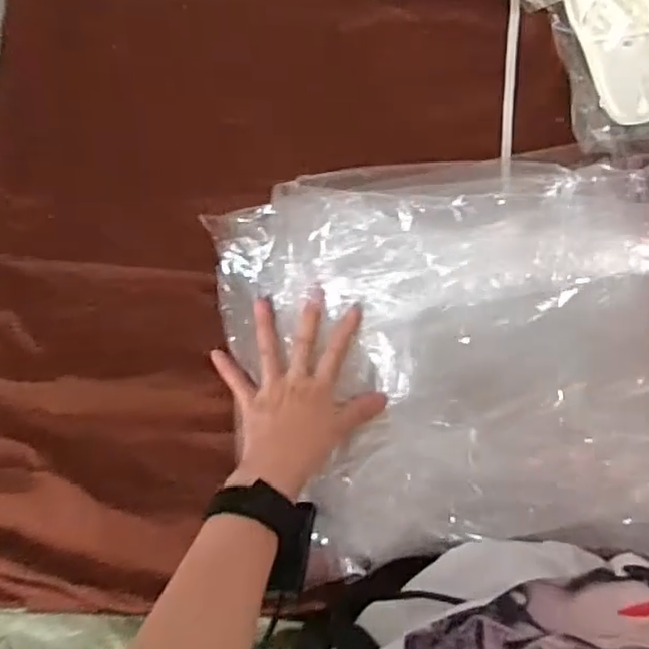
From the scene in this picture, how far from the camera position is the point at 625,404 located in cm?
53.6

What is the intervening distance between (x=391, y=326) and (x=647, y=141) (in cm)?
31.6

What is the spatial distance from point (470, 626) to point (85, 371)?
0.440 metres

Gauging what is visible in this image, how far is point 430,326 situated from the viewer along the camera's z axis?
57.6 cm

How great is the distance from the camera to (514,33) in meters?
0.597

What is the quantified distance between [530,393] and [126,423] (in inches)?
14.83

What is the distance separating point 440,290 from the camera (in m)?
0.566

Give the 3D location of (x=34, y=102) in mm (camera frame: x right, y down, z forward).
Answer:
(-268, -216, 658)

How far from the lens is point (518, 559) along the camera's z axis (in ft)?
1.572

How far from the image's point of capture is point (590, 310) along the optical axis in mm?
548

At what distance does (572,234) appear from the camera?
1.783ft

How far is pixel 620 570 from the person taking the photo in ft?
1.264

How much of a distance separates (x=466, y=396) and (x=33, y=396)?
1.263ft

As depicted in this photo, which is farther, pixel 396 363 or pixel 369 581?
pixel 396 363

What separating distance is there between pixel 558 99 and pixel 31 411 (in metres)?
0.575

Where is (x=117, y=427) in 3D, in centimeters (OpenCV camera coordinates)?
(-18.2, 9.2, 64.6)

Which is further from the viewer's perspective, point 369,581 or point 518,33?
point 518,33

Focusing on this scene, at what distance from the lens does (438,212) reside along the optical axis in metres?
0.551

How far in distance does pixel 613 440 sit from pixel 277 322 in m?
0.323

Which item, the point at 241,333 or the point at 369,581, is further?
the point at 241,333

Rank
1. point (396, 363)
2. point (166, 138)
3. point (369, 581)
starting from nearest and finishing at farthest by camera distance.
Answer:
point (369, 581)
point (396, 363)
point (166, 138)

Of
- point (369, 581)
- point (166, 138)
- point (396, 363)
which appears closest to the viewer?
point (369, 581)

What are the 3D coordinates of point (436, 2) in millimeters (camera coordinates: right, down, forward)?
(118, -334, 617)
